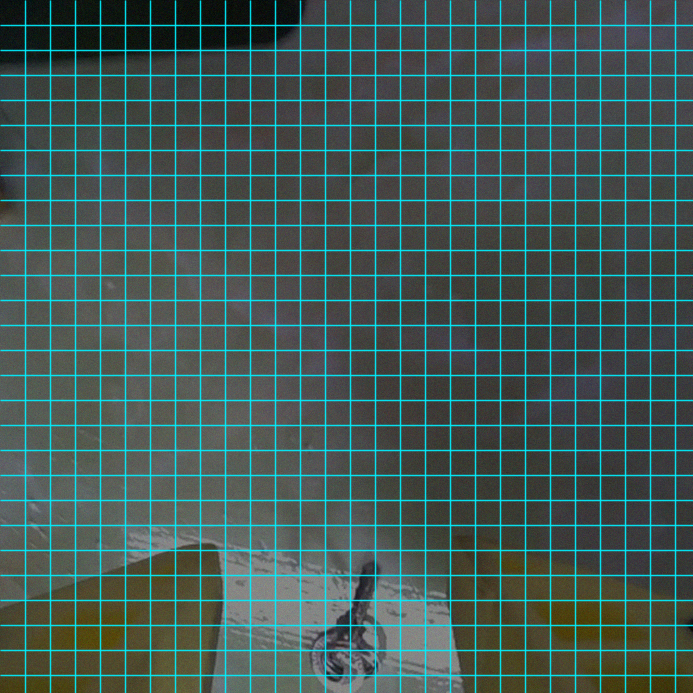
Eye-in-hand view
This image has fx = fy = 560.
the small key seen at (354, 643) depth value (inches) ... 5.8
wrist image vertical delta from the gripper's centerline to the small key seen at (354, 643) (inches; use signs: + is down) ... +2.4
